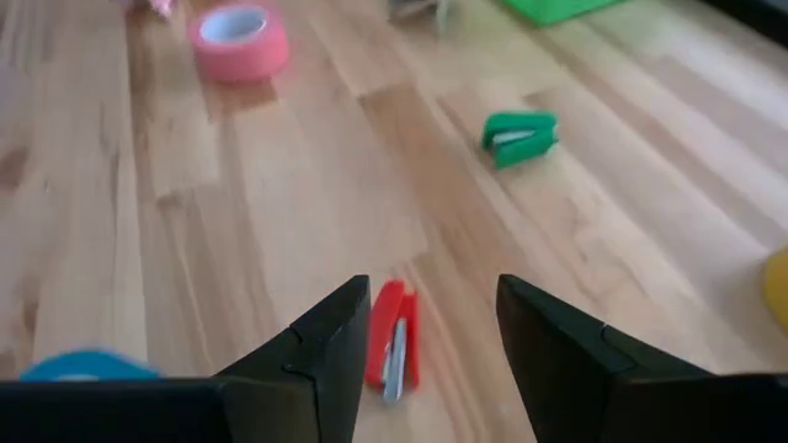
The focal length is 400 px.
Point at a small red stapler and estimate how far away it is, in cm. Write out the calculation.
Position in the image: (392, 348)
Edge pixels: (392, 281), (392, 403)
Size in the image = 403 - 281 = 122 px
Actual size ~ 4.8 cm
Depth = focal length * actual size / size in the image = 400 * 4.8 / 122 = 15.7 cm
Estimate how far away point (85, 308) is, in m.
0.17
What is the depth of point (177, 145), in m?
0.23
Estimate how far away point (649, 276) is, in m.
0.18
